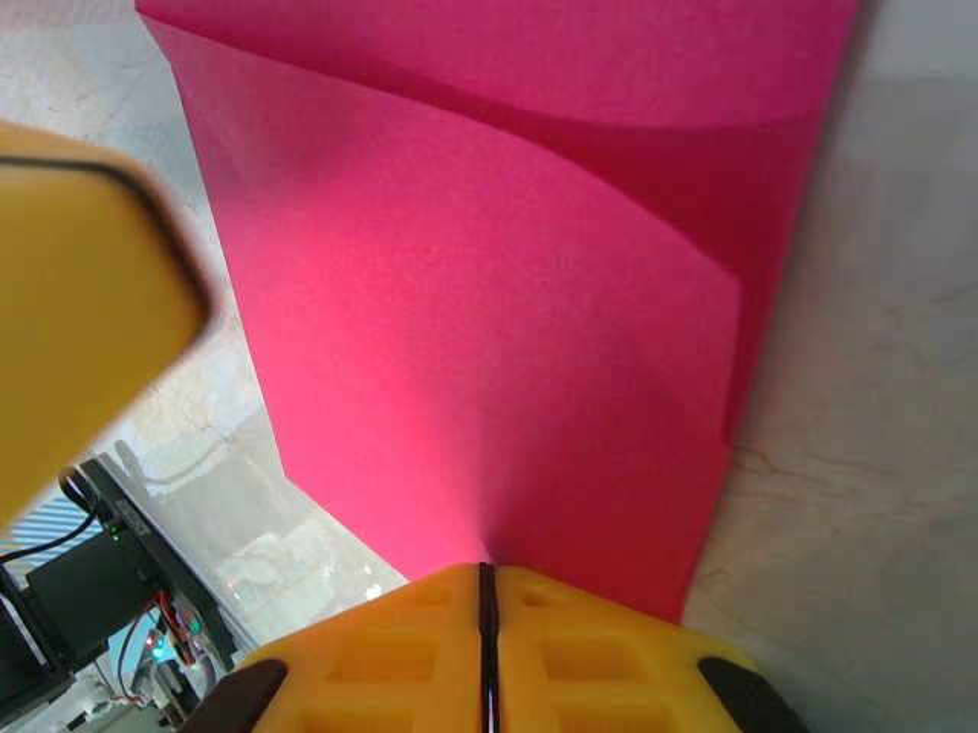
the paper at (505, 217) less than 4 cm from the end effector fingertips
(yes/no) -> No
